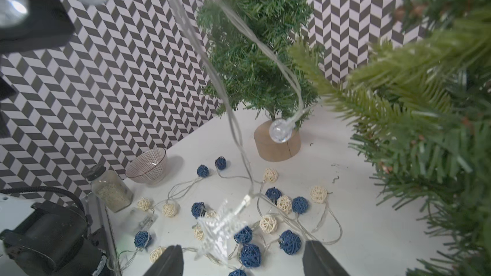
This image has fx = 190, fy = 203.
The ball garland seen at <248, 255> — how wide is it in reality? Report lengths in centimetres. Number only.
3.3

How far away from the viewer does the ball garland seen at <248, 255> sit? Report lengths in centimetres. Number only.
28.8

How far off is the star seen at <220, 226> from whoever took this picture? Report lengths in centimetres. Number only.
35.4

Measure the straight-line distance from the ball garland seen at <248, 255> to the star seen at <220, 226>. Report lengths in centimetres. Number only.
7.9

